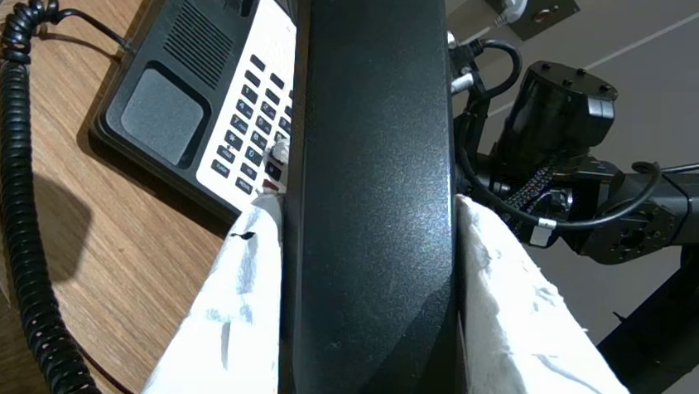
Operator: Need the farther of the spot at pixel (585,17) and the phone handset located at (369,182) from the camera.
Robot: The spot at pixel (585,17).
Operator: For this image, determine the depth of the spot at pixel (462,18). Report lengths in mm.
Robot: Approx. 803 millimeters.
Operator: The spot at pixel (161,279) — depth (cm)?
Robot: Approx. 34 centimeters.
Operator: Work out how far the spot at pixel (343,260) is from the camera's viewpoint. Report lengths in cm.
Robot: Approx. 10 centimeters.
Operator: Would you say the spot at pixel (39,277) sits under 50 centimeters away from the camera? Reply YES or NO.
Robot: YES.
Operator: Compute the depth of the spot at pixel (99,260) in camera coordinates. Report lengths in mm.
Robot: Approx. 309 millimeters.
